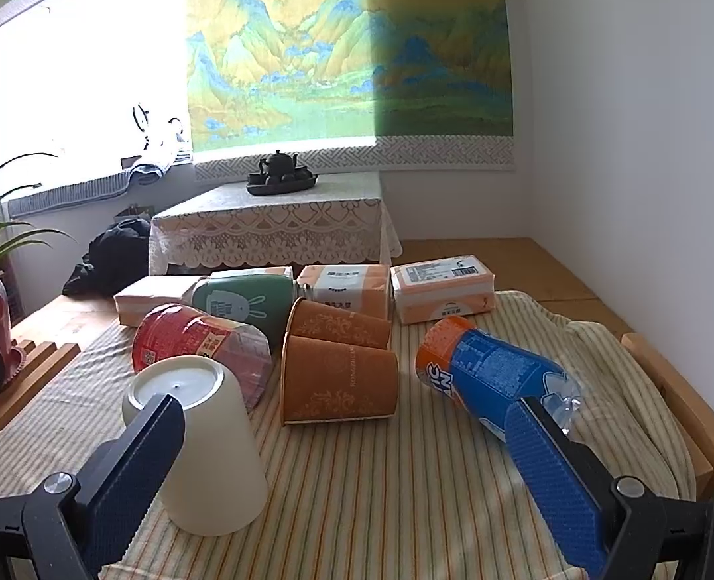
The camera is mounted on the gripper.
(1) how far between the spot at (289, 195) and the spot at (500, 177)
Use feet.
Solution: Approximately 3.3 feet.
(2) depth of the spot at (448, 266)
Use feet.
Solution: About 1.6 feet.
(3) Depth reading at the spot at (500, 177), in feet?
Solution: It's about 5.7 feet away.
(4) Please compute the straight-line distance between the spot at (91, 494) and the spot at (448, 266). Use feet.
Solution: Roughly 1.5 feet in a straight line.
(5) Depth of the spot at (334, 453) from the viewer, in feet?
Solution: 0.9 feet, roughly.
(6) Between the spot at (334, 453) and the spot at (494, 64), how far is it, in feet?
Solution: They're about 5.8 feet apart.
